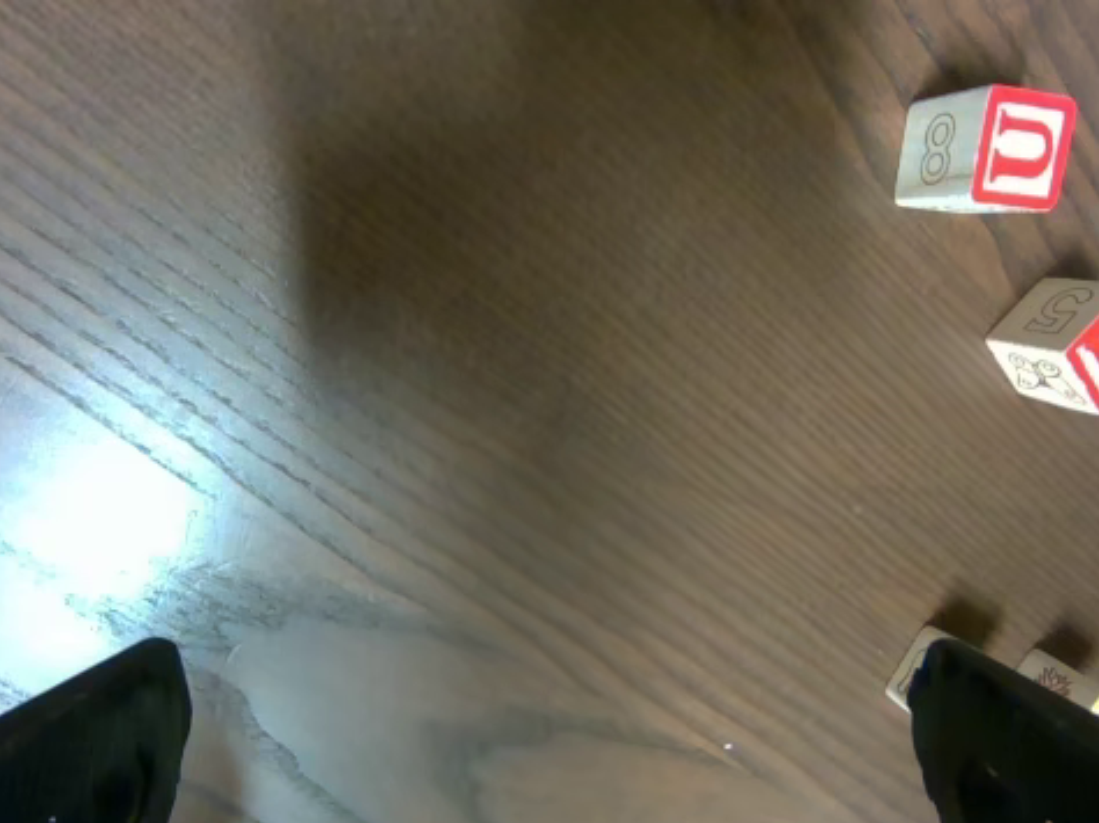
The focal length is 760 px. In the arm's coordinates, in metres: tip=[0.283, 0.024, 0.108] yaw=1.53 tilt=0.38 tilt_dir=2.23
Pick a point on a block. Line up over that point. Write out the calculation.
Block: at (988, 135)
Spot straight below the gripper: (412, 449)
Offset right in the picture: about 0.151 m
Offset up in the picture: about 0.086 m
Picture right, in the arm's axes = (cos(yaw), sin(yaw)) = (cos(1.53), sin(1.53)) = (0.041, 0.999)
Picture up, in the arm's axes = (-sin(yaw), cos(yaw)) = (-0.999, 0.041)
Move = offset right * picture right + offset up * picture up = 0.151 * (0.041, 0.999) + 0.086 * (-0.999, 0.041) = (-0.080, 0.154) m
Target = tip + move = (0.283, 0.024) + (-0.080, 0.154) = (0.203, 0.178) m
Distance to move = sqrt((-0.080)^2 + 0.154^2) = 0.174 m
Lined up to begin with (within 0.02 m)? 0.174 >= 0.02, so no
